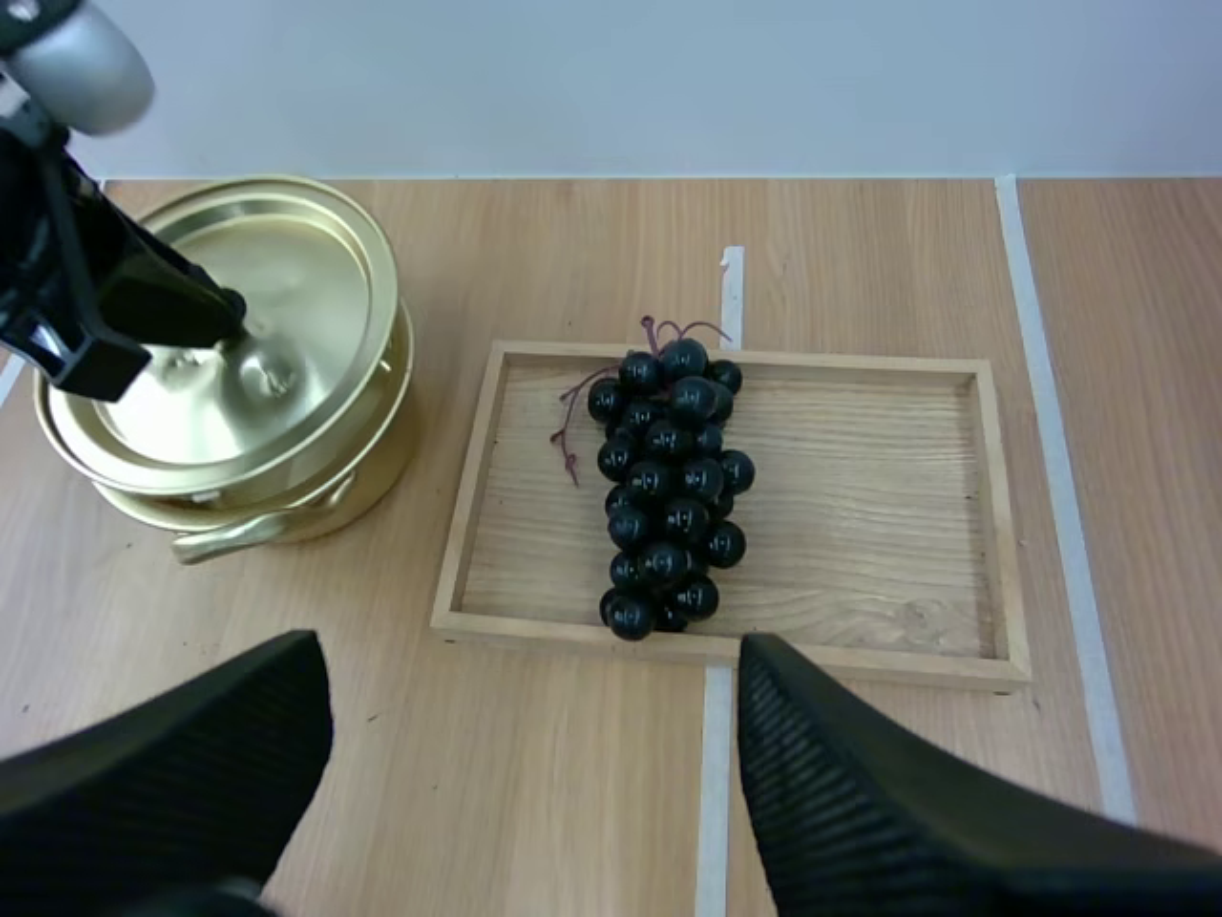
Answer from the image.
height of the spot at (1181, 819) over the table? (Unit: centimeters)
0 centimetres

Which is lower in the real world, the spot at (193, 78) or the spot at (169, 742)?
the spot at (193, 78)

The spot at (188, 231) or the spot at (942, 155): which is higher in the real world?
the spot at (188, 231)

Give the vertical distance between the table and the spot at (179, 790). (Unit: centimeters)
27 centimetres

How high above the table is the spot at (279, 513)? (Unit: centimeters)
8 centimetres

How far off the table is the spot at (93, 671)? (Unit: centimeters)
0 centimetres

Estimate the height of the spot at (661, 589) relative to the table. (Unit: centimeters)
4 centimetres

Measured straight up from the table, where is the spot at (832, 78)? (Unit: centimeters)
7 centimetres

